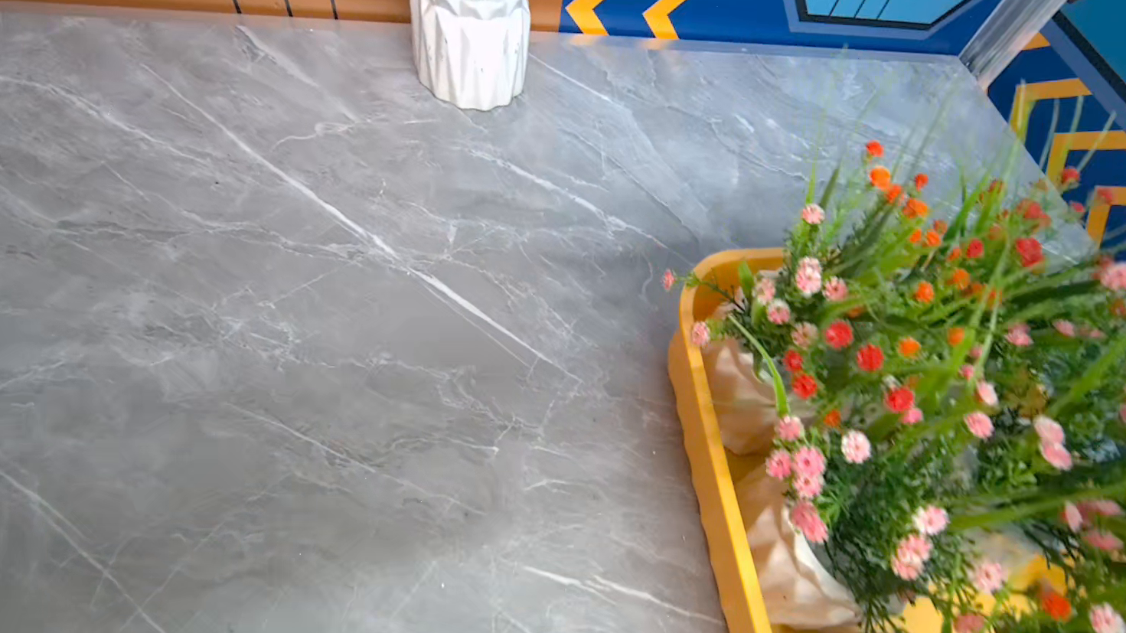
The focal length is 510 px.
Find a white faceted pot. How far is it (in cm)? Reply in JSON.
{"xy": [468, 34], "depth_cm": 36.8}
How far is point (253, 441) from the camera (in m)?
0.279
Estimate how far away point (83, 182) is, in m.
0.316
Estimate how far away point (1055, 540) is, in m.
0.214
